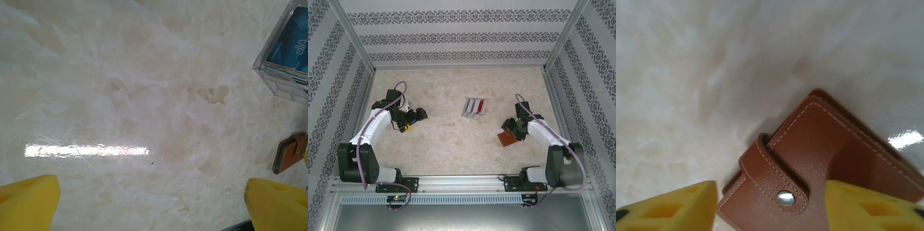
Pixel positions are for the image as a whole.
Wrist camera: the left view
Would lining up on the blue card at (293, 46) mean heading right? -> Yes
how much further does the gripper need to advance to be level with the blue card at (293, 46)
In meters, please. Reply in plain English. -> The remaining forward travel before the fingers are even with the blue card at (293, 46) is 0.202 m.
